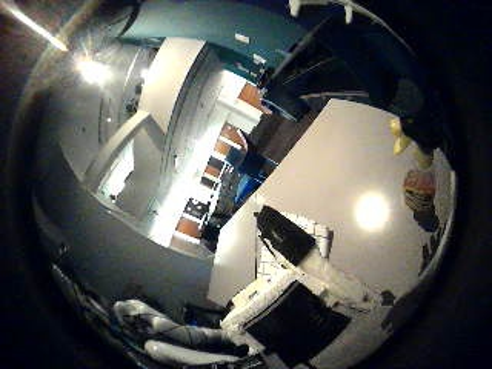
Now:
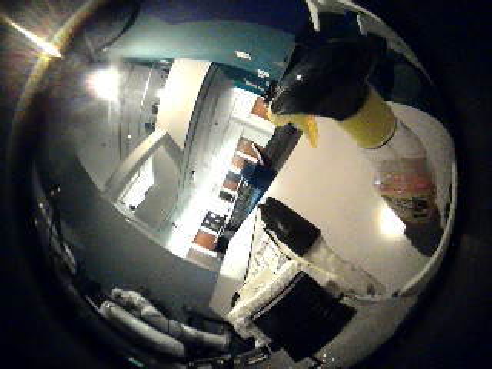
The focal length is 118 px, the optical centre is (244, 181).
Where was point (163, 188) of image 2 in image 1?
[144, 174]
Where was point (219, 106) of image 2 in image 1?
[205, 90]
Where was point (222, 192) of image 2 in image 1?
[204, 178]
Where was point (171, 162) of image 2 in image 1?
[153, 147]
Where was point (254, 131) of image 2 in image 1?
[239, 117]
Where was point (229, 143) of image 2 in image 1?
[213, 128]
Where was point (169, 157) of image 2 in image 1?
[151, 142]
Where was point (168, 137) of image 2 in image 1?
[151, 120]
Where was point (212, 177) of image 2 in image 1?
[195, 163]
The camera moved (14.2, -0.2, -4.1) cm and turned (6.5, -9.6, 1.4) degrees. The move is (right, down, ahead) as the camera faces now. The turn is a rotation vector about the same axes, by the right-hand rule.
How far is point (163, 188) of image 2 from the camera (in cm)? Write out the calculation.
In image 1: (144, 174)
Lens distortion: too large to triangulate
Depth by eye ≈ 383.9 cm
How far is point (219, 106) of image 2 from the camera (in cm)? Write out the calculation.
In image 1: (205, 90)
Lens distortion: too large to triangulate
Depth by eye ≈ 386.0 cm
